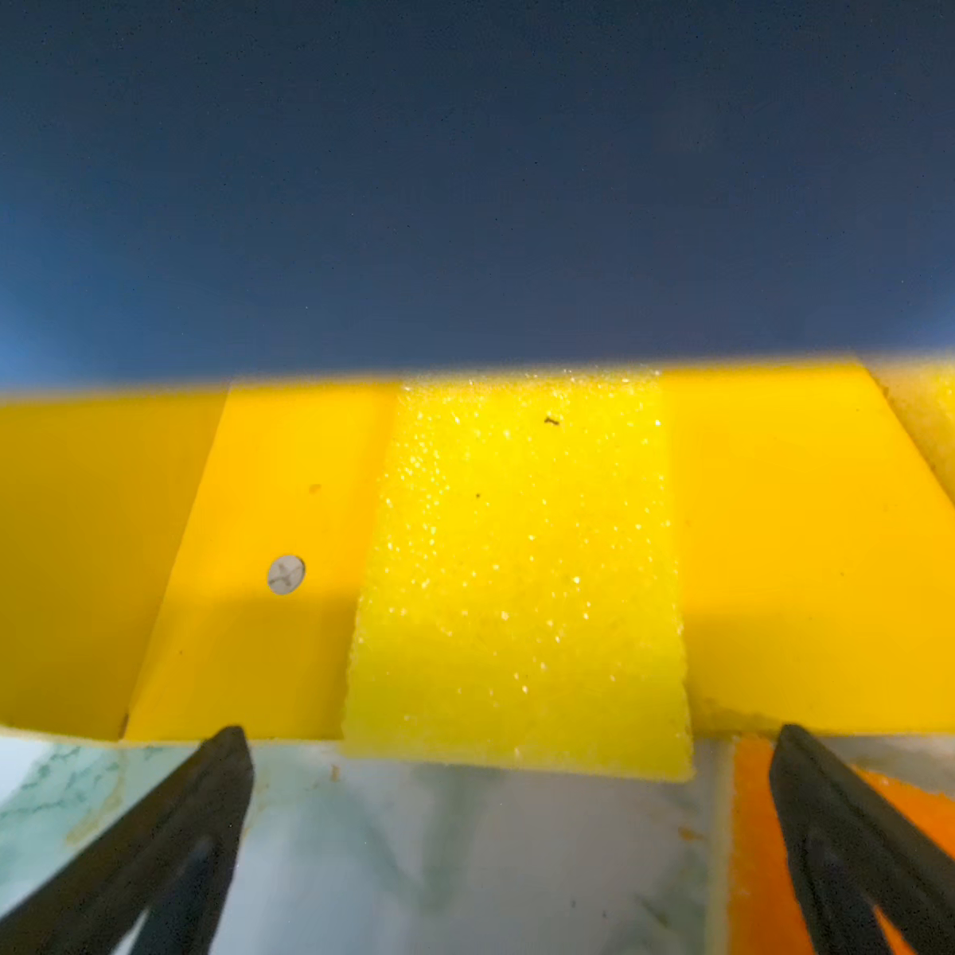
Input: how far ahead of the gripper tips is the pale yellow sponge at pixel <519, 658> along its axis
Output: 16 mm
